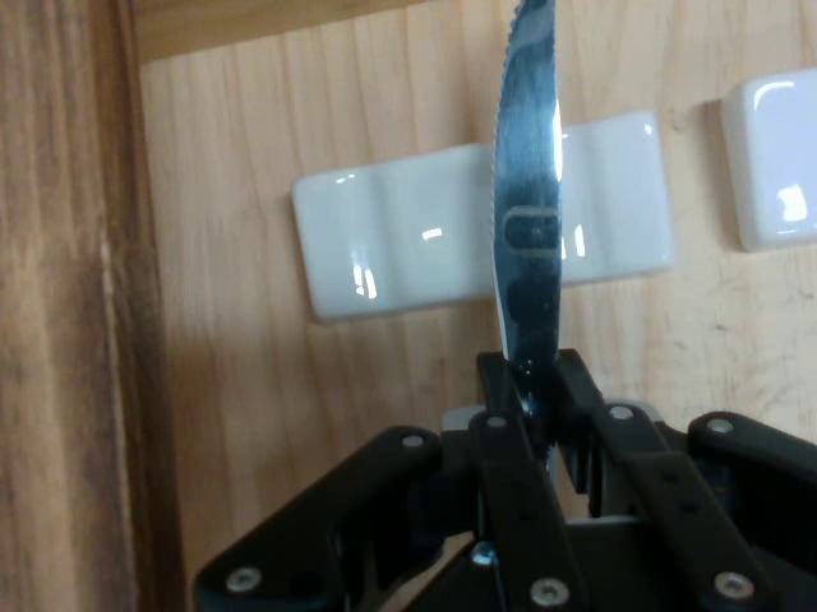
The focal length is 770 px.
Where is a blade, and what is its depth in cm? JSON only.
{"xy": [529, 203], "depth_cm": 17.3}
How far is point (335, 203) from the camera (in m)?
0.222
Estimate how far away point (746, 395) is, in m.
0.213
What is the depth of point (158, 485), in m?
0.140
